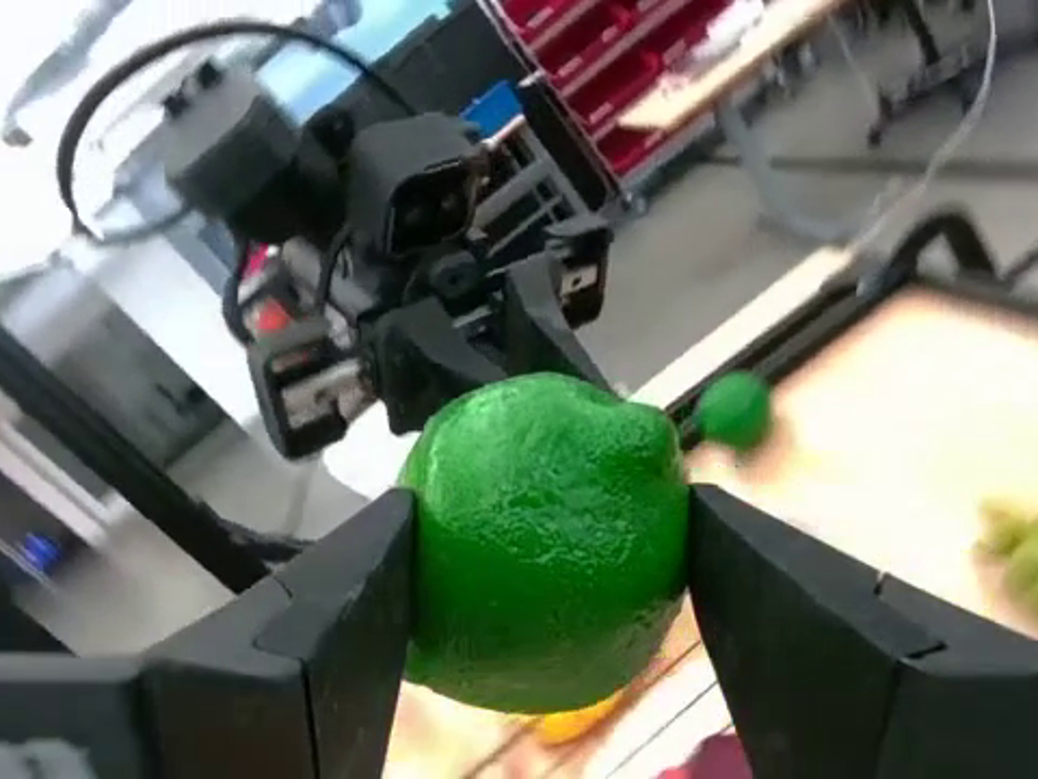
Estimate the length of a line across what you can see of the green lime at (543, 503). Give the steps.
Real size: about 5.2 cm
Endpoints: (543, 373), (543, 719)
Size in pixels = 719 - 373 = 346 px
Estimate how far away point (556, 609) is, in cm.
9.4
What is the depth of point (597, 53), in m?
4.06
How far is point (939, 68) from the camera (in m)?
2.82
